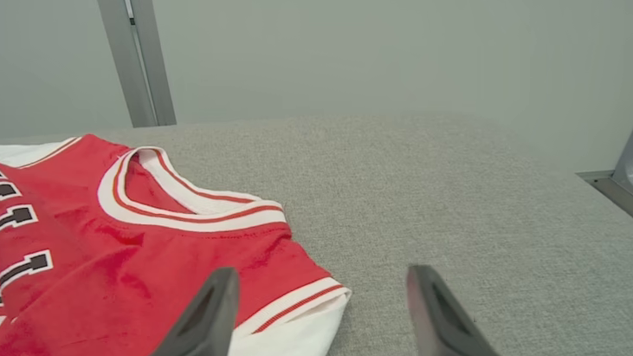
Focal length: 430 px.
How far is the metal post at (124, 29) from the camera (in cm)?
59.0
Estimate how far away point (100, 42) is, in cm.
58.9
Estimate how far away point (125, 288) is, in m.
0.21
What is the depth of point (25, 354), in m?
0.17
